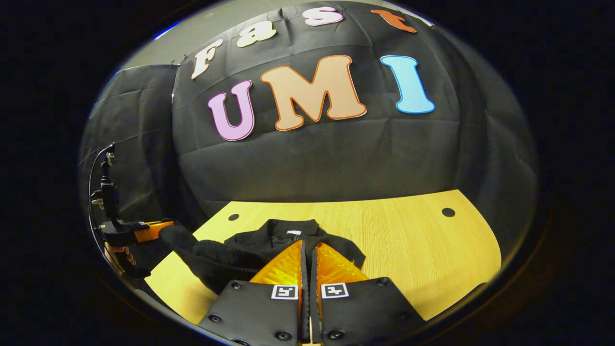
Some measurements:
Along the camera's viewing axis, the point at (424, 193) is 53.3 cm out.
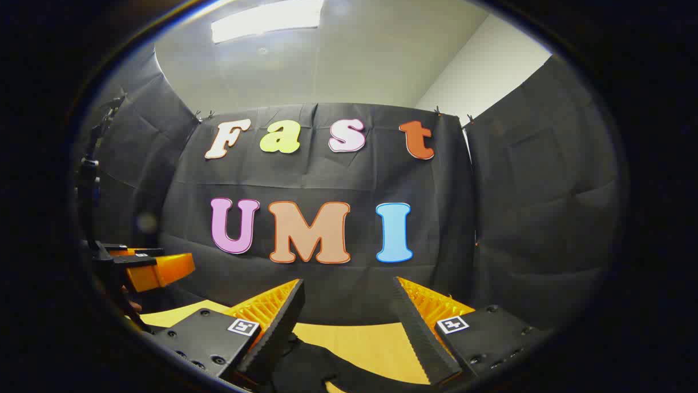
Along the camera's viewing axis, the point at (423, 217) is 85.1 cm out.
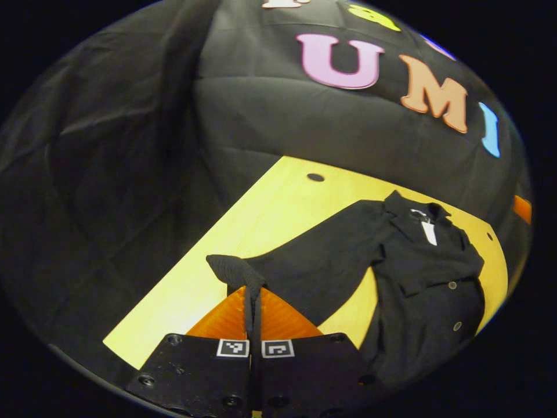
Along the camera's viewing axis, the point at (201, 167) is 75.5 cm out.
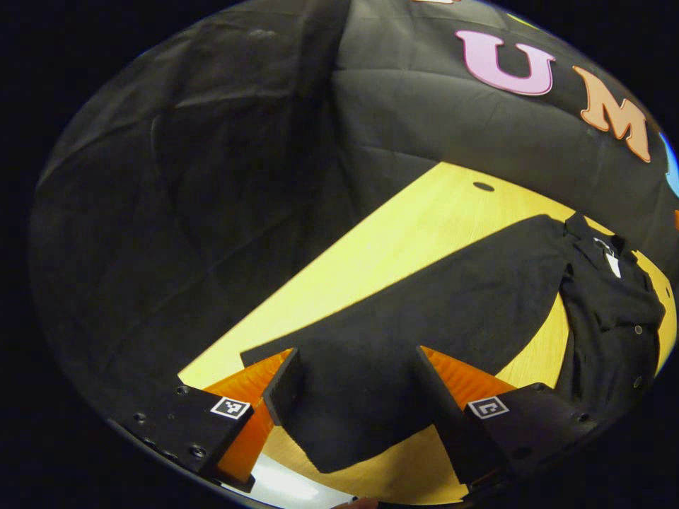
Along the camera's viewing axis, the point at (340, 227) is 83.1 cm out.
